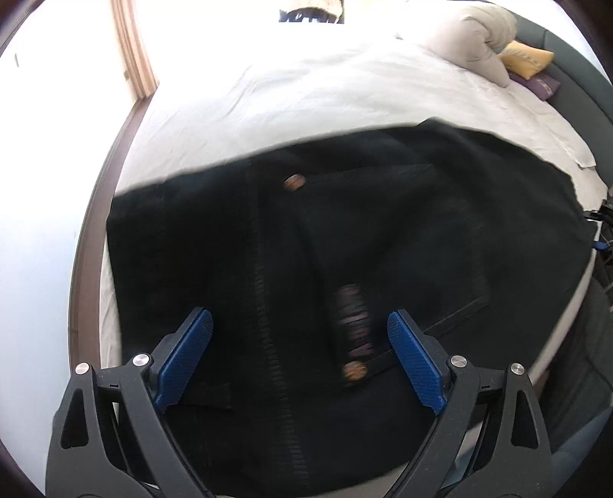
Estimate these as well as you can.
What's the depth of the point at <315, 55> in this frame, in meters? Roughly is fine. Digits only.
0.40
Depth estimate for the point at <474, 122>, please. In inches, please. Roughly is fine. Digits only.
12
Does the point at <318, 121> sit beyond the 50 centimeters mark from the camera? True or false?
false
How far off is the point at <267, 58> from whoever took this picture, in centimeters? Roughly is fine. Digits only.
36
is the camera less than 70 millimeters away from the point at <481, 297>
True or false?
false
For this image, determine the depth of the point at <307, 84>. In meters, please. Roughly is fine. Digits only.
0.28
